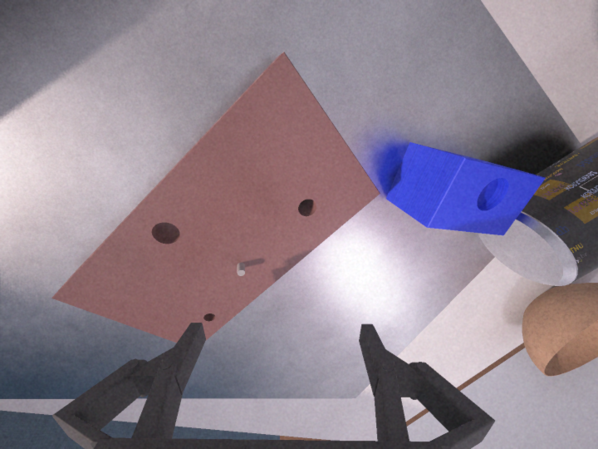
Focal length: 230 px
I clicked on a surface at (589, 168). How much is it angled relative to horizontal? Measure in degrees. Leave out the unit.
90
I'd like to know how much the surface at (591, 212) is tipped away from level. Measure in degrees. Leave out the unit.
54
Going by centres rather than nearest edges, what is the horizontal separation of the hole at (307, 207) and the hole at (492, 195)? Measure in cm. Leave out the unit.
10.8
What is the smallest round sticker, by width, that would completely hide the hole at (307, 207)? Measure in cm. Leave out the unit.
1.2
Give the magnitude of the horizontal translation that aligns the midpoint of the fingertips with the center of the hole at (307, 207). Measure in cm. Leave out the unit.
6.0
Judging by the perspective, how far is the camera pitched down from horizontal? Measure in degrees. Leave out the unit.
57
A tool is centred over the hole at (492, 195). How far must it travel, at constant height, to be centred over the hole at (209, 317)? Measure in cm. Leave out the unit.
19.9
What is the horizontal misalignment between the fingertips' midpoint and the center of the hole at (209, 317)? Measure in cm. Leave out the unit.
5.2
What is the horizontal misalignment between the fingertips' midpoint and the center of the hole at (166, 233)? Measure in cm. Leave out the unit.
7.4
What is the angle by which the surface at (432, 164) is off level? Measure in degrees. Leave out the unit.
90
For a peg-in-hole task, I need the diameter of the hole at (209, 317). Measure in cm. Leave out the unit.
0.8
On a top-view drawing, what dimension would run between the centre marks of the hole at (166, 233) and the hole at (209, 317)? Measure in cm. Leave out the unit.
7.3
